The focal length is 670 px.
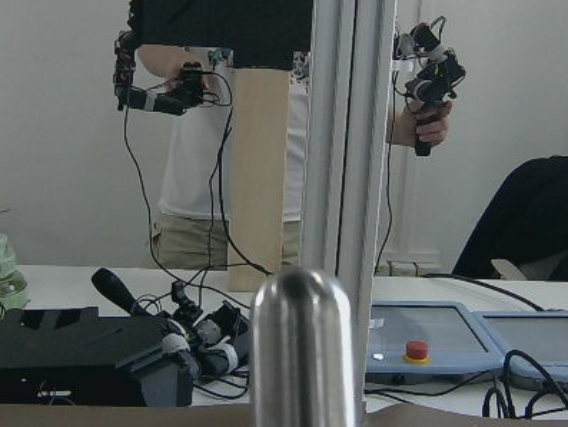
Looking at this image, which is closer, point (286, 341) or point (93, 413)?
point (286, 341)

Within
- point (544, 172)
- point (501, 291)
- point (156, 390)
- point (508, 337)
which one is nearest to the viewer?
point (156, 390)

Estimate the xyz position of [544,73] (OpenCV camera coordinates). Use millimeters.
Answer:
(931, -500, 2398)

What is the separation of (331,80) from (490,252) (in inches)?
60.16

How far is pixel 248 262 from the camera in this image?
46.21 inches

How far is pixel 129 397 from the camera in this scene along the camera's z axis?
645 millimetres

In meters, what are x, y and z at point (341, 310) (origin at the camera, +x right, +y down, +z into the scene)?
(0.011, 0.019, 0.130)

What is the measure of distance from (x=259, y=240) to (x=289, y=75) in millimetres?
290

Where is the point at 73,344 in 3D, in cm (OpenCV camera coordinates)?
(-21.3, 13.3, 67.3)

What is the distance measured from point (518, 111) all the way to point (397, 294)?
148.9cm

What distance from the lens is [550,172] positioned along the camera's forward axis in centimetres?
190.5

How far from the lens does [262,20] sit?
1074mm

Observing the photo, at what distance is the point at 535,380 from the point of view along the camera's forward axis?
875 mm

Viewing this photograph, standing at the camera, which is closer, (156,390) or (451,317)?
(156,390)

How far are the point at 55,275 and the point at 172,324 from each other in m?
0.45

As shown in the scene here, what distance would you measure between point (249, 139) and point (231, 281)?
0.25 metres

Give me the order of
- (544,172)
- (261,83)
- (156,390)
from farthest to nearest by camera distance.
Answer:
(544,172) → (261,83) → (156,390)

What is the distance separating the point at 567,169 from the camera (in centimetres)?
190.5

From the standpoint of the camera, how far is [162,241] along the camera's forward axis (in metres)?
1.50

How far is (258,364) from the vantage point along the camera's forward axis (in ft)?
0.42

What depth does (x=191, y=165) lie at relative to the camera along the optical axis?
1.45m

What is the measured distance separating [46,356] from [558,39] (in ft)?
7.33

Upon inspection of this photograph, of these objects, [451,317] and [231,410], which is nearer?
[231,410]
